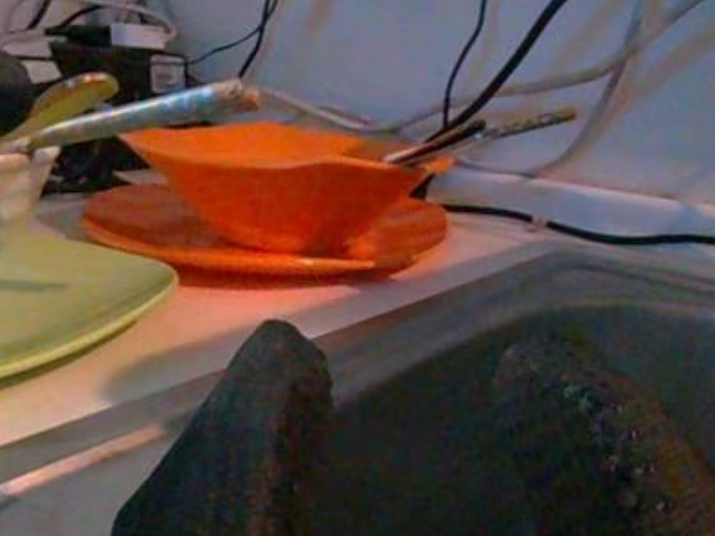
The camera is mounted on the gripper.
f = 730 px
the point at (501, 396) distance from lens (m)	0.103
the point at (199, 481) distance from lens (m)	0.068
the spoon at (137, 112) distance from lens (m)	0.227
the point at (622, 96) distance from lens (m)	0.485
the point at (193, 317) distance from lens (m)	0.318
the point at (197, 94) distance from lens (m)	0.223
